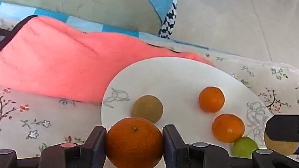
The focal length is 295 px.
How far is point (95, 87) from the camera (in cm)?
31.3
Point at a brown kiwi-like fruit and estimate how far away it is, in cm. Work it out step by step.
Location: (147, 109)
Edge pixels: (133, 104), (163, 112)
Size in the image = √((163 - 133)² + (112 - 104)²) = 31 px
Physical size ≈ 3.1 cm
Depth = focal length · physical size / size in the image = 295 · 3.1 / 31 = 29.5 cm
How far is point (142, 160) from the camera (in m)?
0.128
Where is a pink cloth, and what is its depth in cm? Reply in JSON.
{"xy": [66, 65], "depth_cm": 31.5}
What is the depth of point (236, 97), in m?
0.353
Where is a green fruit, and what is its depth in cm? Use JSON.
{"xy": [245, 147], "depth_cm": 26.8}
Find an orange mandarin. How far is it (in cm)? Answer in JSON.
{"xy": [135, 146], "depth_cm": 12.9}
